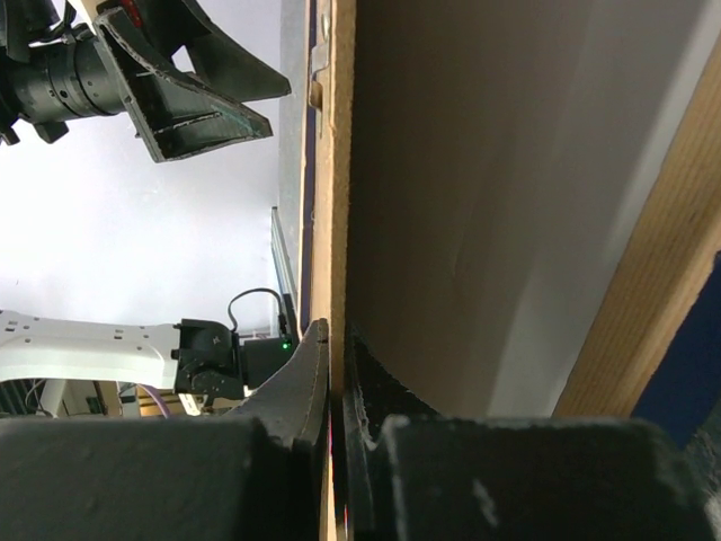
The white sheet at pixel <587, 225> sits 0.117 m from the camera.
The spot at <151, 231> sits 0.805 m from the camera.
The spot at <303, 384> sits 0.091 m from the camera.
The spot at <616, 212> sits 0.108 m from the camera.
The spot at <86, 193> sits 0.737 m from the camera.
